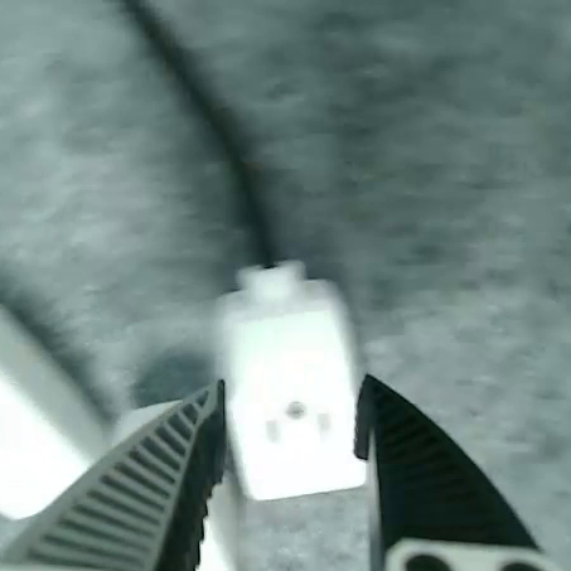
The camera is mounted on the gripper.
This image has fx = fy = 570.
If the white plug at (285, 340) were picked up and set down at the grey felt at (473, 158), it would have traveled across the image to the right.
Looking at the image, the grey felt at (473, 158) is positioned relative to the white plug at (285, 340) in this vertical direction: up.
